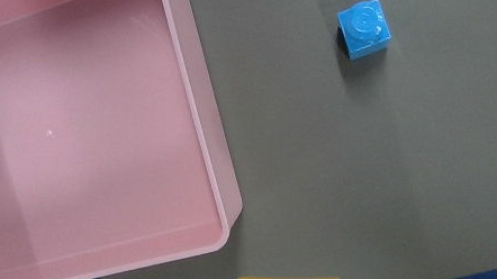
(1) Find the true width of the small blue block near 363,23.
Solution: 31mm
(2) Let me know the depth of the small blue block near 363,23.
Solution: 363mm
